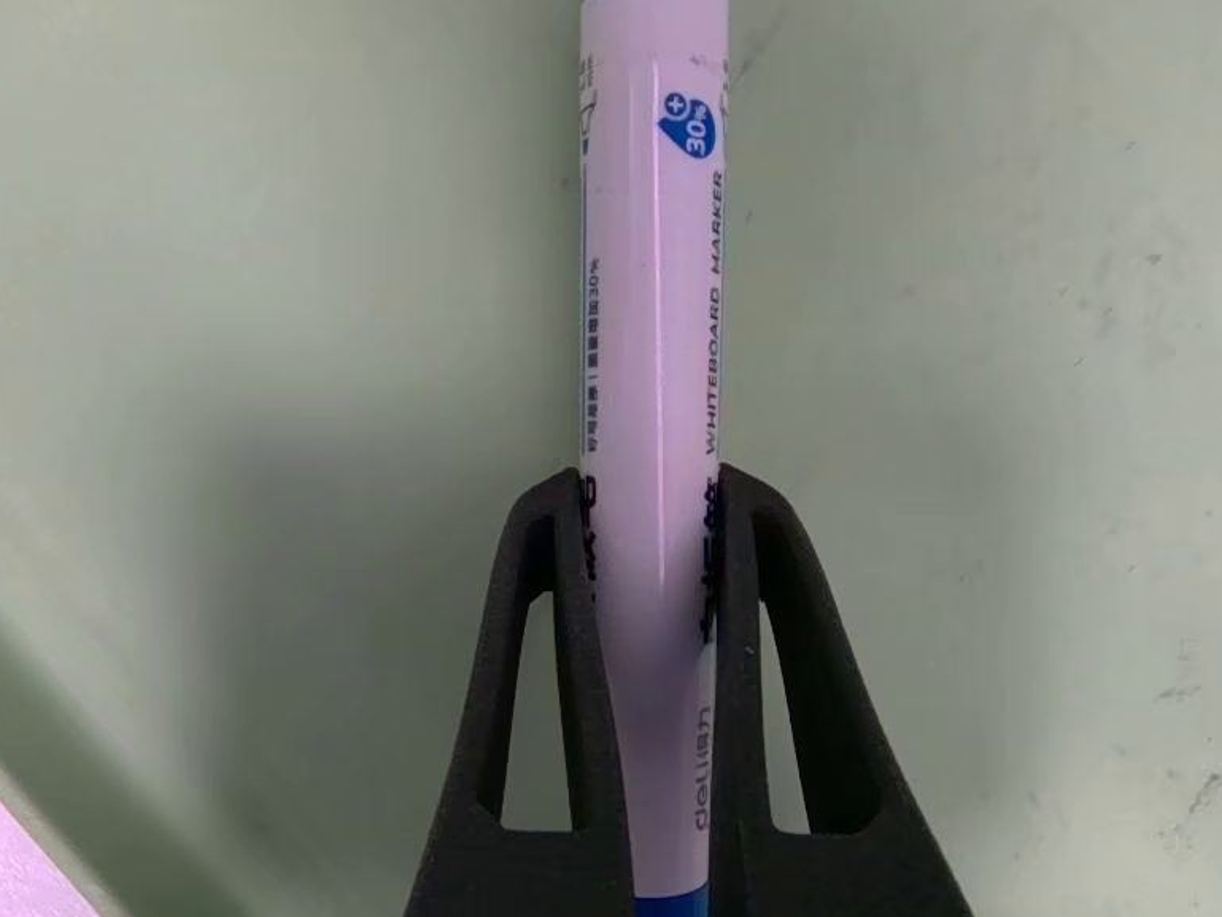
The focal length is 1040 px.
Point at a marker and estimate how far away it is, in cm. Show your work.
Location: (653, 371)
Endpoints: (587, 491), (715, 491)
Size in pixels = 715 - 587 = 128 px
Real size ≈ 1.3 cm
Distance from the camera = focal length × real size / size in pixels = 1040 × 1.3 / 128 = 10.6 cm
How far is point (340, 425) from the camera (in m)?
0.128
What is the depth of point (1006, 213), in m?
0.130
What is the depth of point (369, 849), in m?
0.131
